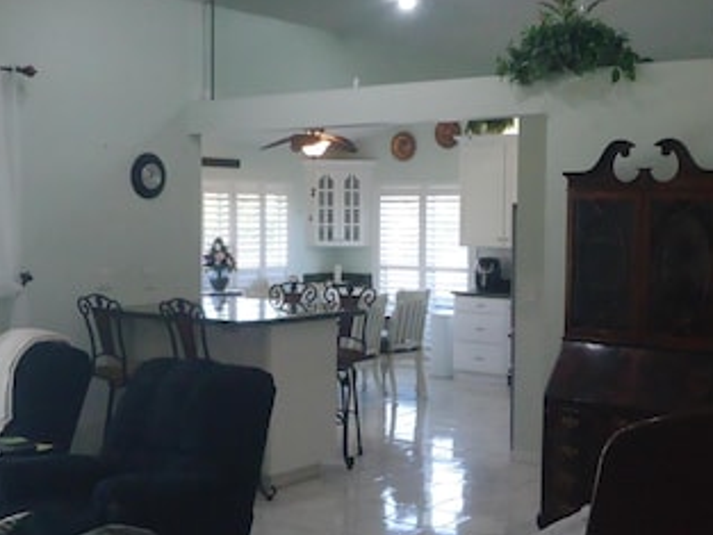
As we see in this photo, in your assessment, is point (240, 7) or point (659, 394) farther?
point (240, 7)

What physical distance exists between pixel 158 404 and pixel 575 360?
7.11ft

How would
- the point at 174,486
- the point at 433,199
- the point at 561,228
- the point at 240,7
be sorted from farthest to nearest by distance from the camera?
1. the point at 433,199
2. the point at 240,7
3. the point at 561,228
4. the point at 174,486

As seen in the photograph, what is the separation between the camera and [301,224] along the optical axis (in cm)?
1143

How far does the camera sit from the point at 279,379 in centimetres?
592

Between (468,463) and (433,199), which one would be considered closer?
(468,463)

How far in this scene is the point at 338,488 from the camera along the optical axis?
5940 millimetres

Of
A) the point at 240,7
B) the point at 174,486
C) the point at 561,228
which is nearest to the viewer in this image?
the point at 174,486

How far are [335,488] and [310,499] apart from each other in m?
0.27

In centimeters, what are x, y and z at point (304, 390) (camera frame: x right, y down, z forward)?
(-31, 72, 610)

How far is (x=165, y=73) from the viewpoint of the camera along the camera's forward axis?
22.9ft

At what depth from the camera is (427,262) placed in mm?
10935

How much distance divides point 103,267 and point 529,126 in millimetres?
2813

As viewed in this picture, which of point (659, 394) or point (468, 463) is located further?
point (468, 463)

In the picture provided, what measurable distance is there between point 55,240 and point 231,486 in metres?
2.78

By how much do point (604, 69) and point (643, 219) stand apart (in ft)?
3.21

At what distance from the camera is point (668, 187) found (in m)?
5.16

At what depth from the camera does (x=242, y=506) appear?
418cm

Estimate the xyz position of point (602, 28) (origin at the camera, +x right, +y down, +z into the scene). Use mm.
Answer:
(1342, -1303, 5719)

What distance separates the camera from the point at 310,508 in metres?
5.53

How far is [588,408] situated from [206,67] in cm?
368

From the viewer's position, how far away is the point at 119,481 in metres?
3.81

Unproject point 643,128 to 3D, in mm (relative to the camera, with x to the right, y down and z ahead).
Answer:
(1546, -747, 5640)
